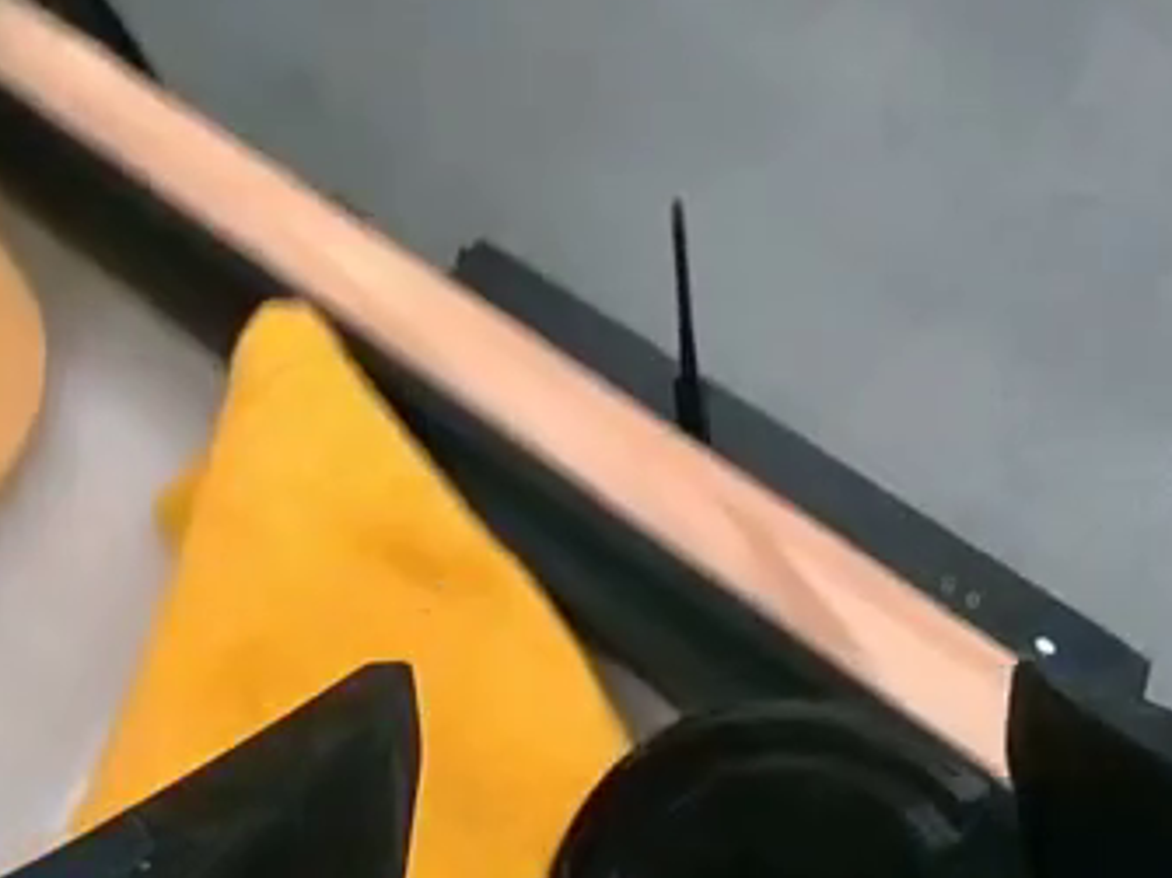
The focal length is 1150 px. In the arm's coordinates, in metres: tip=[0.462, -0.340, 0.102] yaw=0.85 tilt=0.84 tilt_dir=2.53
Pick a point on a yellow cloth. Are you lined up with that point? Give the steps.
Yellow cloth: at (344, 568)
Going straight down, the gripper lands at: (721, 709)
Error right in the picture ≈ -0.065 m
Error up in the picture ≈ 0.048 m
Picture right, in the arm's axes = (cos(yaw), sin(yaw)) = (cos(0.85), sin(0.85)) = (0.660, 0.751)
Picture up, in the arm's axes = (-sin(yaw), cos(yaw)) = (-0.751, 0.660)
Move = error right × picture right + error up × picture up = -0.065 × (0.660, 0.751) + 0.048 × (-0.751, 0.660) = (-0.079, -0.017) m
Goal = tip + move = (0.462, -0.340) + (-0.079, -0.017) = (0.383, -0.357) m
Length of the move = √((-0.079)² + (-0.017)²) = 0.081 m
Lined up (within 0.02 m)? 0.081 ≥ 0.02, so no
